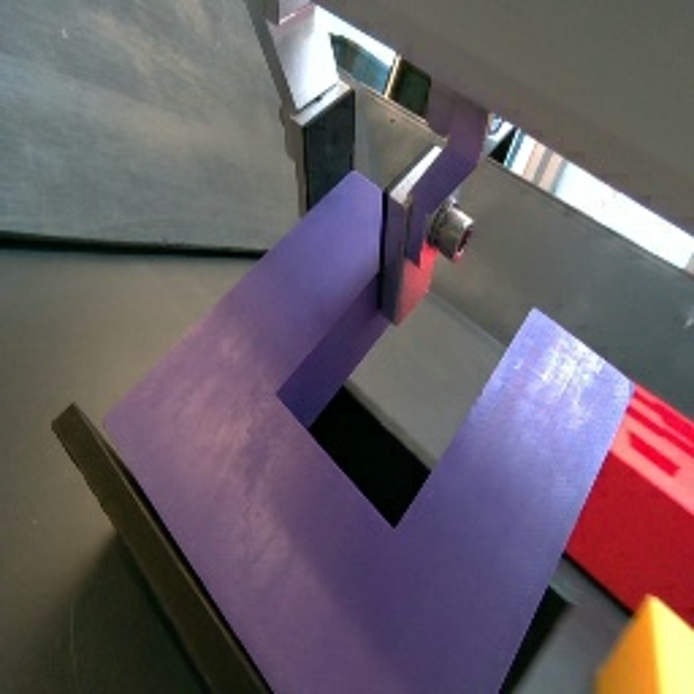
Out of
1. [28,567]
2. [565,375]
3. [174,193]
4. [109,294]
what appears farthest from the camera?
[174,193]

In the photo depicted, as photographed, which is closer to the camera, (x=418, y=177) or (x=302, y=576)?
(x=302, y=576)

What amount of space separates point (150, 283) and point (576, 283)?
456mm

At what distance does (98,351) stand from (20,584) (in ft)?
0.32

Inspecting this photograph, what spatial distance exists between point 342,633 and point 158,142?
280 mm

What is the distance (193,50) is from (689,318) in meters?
0.53

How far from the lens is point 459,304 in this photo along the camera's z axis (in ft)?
1.80

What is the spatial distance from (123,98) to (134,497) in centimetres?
25.6

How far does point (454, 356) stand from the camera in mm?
414

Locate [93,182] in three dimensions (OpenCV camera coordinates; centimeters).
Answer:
(-14.9, -7.4, 25.4)

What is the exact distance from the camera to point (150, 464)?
0.484 feet

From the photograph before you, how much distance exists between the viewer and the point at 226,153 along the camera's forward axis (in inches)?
14.03

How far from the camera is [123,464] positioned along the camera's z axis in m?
0.15

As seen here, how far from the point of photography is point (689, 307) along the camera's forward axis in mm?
445

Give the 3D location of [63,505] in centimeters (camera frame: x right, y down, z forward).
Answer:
(-8.7, 3.7, 13.1)

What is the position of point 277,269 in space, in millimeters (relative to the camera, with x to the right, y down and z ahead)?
(-27, -26, 188)

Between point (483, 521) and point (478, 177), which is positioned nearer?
point (483, 521)

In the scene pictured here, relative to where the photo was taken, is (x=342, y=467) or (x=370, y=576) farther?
(x=342, y=467)

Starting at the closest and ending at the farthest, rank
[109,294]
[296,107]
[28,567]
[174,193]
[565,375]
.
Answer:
[28,567] < [565,375] < [296,107] < [109,294] < [174,193]

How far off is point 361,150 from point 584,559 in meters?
0.46

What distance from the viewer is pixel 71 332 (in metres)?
0.19

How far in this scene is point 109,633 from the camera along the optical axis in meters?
0.11

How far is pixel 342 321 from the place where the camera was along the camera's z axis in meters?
0.18
